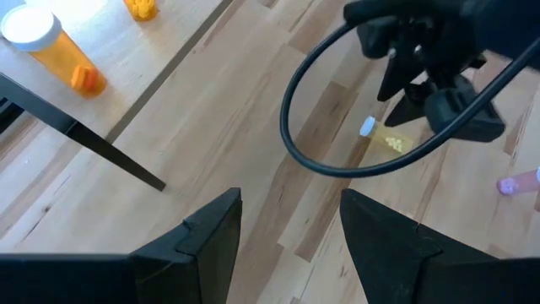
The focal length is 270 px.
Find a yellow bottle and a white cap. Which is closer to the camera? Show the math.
Yellow bottle: at (32, 30), depth ≈ 14.7 cm
White cap: at (366, 129), depth ≈ 36.5 cm
Depths: 14.7 < 36.5
Closer: yellow bottle
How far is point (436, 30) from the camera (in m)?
0.206
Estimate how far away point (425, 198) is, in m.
0.346
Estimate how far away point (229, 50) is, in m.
0.395
